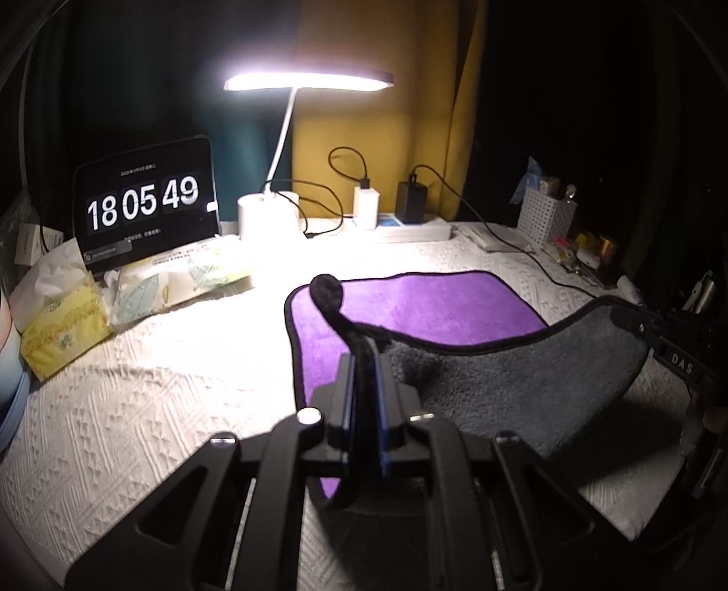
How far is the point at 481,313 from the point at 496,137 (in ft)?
1.29

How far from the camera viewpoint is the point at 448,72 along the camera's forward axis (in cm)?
32.7

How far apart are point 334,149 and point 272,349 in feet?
1.04

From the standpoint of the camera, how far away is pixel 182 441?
15.1 cm

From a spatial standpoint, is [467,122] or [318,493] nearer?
[318,493]

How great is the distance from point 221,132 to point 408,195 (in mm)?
316

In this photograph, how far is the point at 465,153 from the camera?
17.40 inches

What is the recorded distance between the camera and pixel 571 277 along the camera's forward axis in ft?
1.35

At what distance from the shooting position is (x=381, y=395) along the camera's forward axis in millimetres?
90

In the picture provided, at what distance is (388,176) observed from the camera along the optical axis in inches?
17.65

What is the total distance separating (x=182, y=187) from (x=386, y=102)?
0.34m

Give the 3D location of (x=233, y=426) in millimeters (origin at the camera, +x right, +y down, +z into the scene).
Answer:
(-95, 98, 173)

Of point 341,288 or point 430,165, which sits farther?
point 430,165

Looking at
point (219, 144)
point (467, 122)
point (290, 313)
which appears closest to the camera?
point (290, 313)

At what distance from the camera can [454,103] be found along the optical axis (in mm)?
370

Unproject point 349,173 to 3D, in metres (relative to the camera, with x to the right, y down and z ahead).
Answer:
(-0.021, -0.201, 0.439)

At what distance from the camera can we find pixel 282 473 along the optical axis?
5.5 centimetres

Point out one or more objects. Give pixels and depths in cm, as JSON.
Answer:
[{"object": "towel", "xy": [428, 305], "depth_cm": 31.1}, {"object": "table", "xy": [137, 400], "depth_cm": 16.5}]
